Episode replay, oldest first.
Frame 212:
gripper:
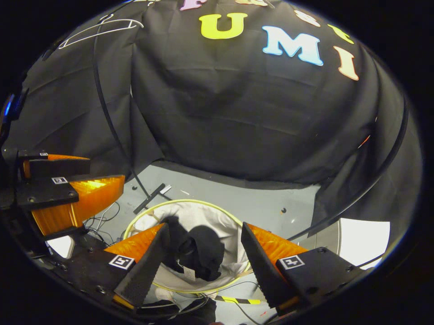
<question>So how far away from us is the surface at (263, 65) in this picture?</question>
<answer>The surface at (263, 65) lies at roughly 53.0 cm from the camera.</answer>
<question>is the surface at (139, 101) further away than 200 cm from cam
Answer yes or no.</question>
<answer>no</answer>
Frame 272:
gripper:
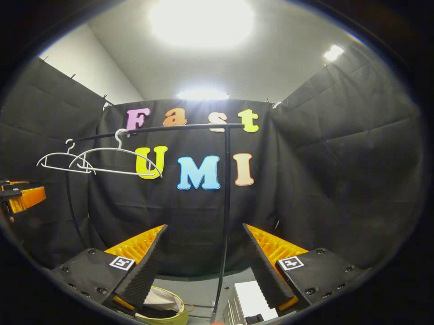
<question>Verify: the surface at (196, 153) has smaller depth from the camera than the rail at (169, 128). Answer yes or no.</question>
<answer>no</answer>
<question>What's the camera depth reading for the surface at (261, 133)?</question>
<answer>Measured from the camera, the surface at (261, 133) is 110.6 cm away.</answer>
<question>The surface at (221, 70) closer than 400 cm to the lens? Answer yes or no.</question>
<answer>yes</answer>
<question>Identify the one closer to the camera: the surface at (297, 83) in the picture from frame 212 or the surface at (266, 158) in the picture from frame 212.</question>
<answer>Looking at the surface at (297, 83) in the picture from frame 212 and the surface at (266, 158) in the picture from frame 212, what sits nearer the lens is the surface at (297, 83) in the picture from frame 212.</answer>
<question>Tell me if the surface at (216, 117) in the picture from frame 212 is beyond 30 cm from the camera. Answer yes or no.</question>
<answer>yes</answer>
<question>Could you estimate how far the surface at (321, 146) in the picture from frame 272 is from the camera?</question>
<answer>The distance between the lens and the surface at (321, 146) in the picture from frame 272 is 60.9 cm.</answer>
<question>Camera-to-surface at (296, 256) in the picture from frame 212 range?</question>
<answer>Looking through the camera, the surface at (296, 256) in the picture from frame 212 is about 6.7 cm away.</answer>
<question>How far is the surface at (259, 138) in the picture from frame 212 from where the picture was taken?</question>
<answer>The photo places the surface at (259, 138) in the picture from frame 212 at a depth of 78.4 cm.</answer>
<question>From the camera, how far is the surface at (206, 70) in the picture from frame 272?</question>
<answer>The range from the camera to the surface at (206, 70) in the picture from frame 272 is 211.4 cm.</answer>
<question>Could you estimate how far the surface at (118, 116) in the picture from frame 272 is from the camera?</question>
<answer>Judging by eye, the surface at (118, 116) in the picture from frame 272 is 116.1 cm from the camera.</answer>
